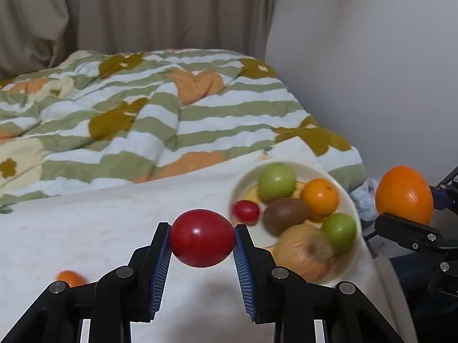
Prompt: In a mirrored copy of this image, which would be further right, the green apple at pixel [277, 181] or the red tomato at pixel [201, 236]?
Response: the red tomato

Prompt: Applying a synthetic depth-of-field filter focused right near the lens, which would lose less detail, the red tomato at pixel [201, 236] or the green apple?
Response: the red tomato

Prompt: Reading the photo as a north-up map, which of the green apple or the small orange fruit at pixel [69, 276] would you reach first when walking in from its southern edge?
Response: the small orange fruit

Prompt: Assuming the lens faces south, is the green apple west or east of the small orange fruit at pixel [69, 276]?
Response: west

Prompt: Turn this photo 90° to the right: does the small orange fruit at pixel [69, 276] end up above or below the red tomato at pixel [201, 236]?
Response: above

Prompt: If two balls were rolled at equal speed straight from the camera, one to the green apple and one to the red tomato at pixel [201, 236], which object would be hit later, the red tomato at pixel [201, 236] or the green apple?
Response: the green apple

